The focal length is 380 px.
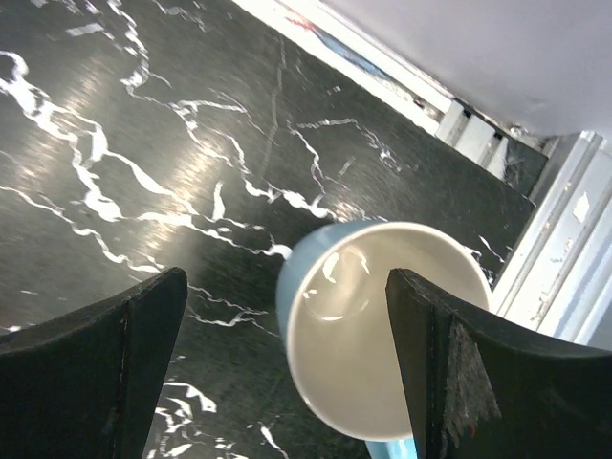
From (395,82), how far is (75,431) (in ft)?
0.861

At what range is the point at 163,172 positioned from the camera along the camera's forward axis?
8.58 inches

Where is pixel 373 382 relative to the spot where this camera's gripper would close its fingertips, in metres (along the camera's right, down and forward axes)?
(0.037, 0.048, 0.013)

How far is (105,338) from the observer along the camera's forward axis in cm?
8.6

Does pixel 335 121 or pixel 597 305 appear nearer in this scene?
pixel 335 121

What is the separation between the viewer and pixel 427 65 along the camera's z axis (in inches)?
10.53

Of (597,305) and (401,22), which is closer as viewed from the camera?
(401,22)

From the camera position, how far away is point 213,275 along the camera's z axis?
8.94 inches

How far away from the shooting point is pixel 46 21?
0.202 meters

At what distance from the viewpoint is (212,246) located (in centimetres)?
22.6

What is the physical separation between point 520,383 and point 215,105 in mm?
208

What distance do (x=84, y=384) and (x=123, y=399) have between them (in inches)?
0.80

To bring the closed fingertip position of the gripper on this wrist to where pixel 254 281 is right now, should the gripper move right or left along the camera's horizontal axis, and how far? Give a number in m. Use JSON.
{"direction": "left", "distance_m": 0.024}

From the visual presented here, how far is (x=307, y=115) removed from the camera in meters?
0.230

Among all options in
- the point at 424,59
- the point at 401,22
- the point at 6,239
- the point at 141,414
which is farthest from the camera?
the point at 424,59

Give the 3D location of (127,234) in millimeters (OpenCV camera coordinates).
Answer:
(-104, 1, 217)

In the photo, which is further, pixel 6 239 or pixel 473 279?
pixel 6 239

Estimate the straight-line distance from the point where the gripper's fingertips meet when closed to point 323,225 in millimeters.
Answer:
92

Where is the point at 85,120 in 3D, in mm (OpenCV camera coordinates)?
(-124, -63, 209)

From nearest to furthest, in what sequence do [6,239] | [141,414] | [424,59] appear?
[141,414], [6,239], [424,59]

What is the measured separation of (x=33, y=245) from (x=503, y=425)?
0.780 ft

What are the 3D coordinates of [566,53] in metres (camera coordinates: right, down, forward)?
(0.140, -0.097, 0.201)

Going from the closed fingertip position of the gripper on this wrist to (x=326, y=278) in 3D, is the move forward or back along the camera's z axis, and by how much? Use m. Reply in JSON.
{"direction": "forward", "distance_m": 0.089}

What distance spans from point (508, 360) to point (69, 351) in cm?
8.1

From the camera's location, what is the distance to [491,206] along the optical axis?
255mm

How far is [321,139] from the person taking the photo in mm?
232

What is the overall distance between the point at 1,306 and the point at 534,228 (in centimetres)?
34.1
